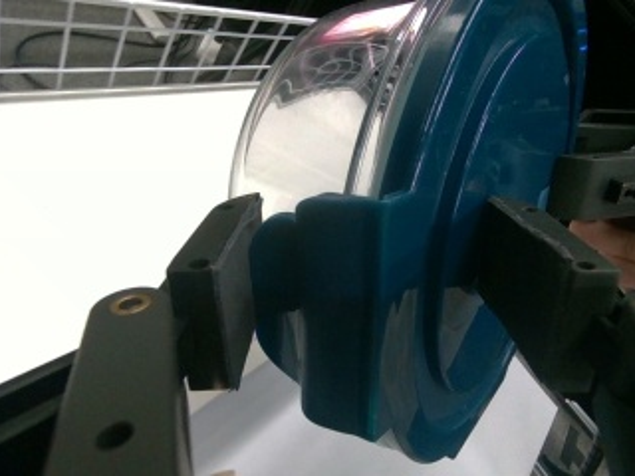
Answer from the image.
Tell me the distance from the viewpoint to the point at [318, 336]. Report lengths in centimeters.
Close to 9 cm.

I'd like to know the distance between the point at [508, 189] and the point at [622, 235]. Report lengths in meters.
About 0.14 m apart.

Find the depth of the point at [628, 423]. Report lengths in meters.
Depth: 0.06 m.

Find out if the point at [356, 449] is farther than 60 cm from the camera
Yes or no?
no

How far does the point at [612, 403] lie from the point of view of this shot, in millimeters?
About 68 mm.

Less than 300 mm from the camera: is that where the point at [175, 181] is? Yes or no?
no

